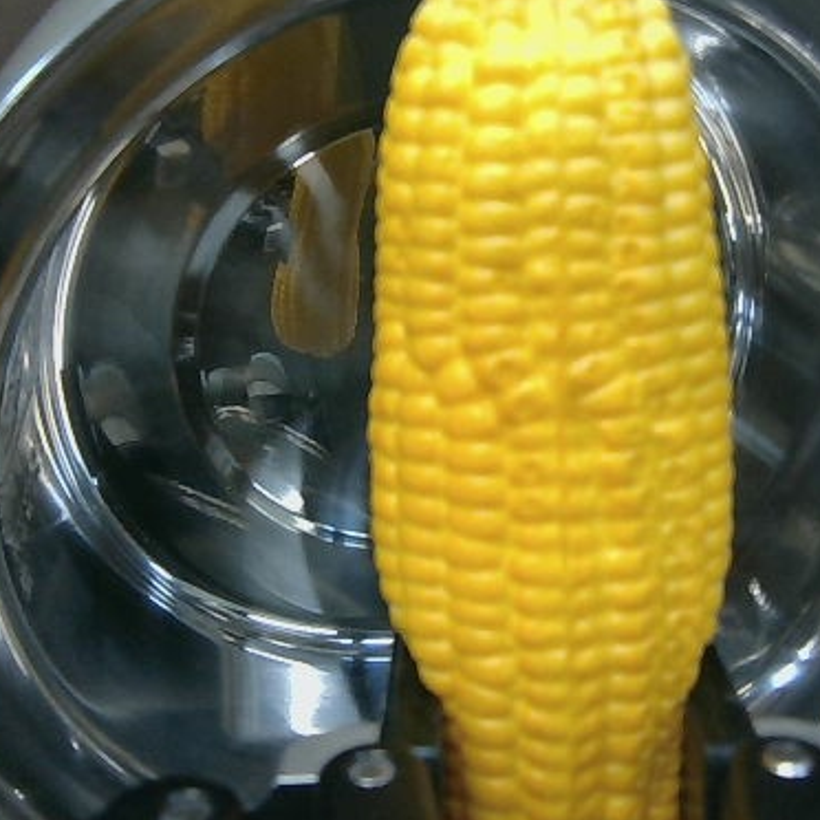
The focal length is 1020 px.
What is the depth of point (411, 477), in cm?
12.9
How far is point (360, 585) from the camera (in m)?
0.296
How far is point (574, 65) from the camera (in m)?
0.117
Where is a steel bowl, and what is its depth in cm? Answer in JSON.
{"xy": [168, 475], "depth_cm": 27.6}
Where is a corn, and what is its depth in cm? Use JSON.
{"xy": [552, 397], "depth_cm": 11.9}
